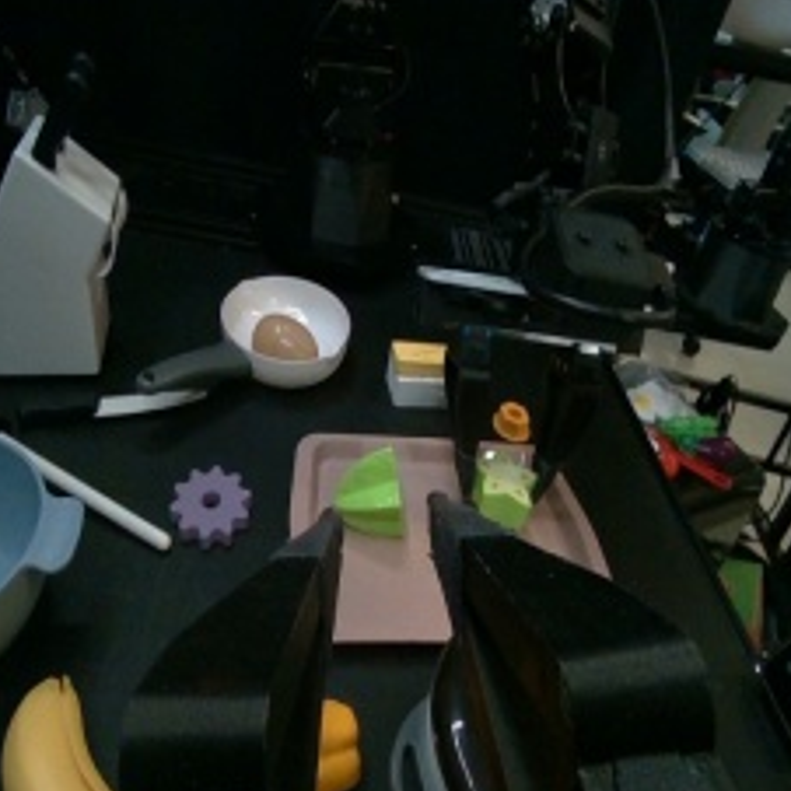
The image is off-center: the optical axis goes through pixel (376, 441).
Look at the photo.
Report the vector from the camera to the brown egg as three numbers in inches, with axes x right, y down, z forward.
-3.0, -2.8, 18.4
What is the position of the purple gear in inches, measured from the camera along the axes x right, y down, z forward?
-4.4, 1.3, 14.4
